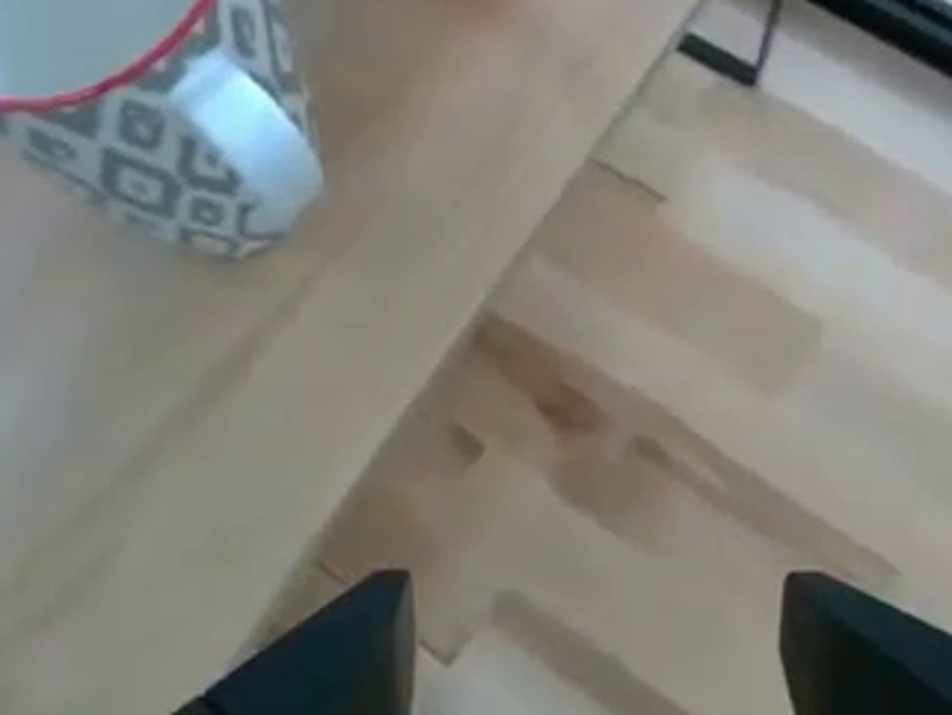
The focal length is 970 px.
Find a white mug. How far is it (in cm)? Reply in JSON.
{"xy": [93, 25], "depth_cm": 20.6}
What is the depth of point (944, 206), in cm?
44.5
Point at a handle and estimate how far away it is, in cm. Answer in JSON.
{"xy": [235, 114], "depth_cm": 21.3}
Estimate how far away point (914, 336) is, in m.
0.433
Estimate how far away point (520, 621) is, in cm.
42.0
